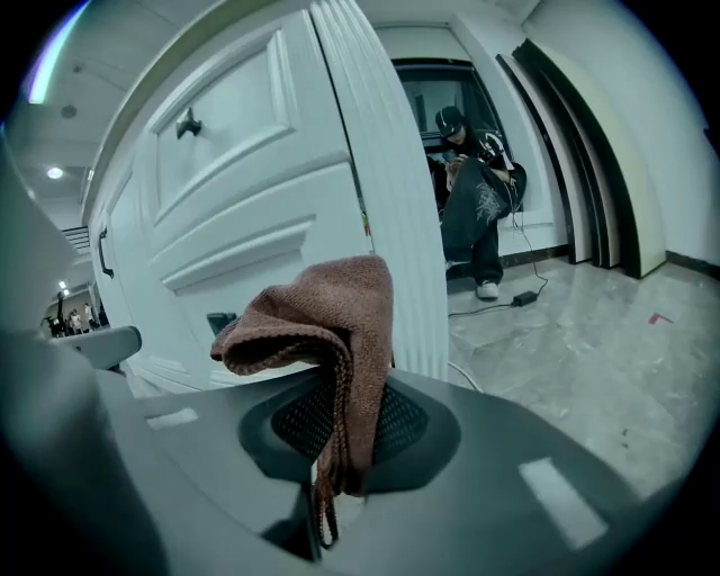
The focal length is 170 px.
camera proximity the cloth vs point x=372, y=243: the cloth
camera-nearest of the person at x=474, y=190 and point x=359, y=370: point x=359, y=370
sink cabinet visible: N
